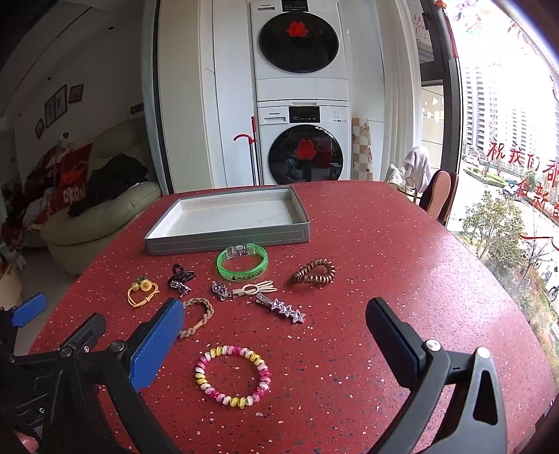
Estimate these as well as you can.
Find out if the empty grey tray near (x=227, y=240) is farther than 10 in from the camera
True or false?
true
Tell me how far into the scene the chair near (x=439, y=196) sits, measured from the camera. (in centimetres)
Its depth is about 72.1 cm.
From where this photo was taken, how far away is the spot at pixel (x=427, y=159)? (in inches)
It's 31.6 in away.
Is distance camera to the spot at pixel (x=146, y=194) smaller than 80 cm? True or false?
false
